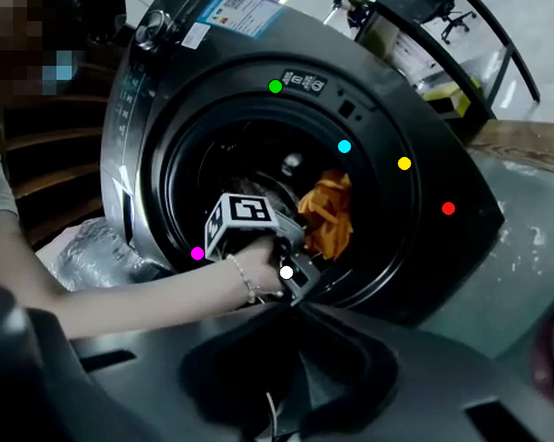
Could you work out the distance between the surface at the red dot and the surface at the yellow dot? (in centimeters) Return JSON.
{"result_cm": 12.1}

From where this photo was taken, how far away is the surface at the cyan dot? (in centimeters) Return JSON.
{"result_cm": 21.6}

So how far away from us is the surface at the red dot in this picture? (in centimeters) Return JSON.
{"result_cm": 21.3}

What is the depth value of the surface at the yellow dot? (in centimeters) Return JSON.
{"result_cm": 20.3}

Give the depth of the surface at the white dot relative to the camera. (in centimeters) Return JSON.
{"result_cm": 22.1}

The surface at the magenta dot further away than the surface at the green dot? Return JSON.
{"result": true}

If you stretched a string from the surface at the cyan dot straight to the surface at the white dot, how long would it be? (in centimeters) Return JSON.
{"result_cm": 18.3}

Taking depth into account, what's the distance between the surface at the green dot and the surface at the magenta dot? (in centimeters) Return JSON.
{"result_cm": 32.9}

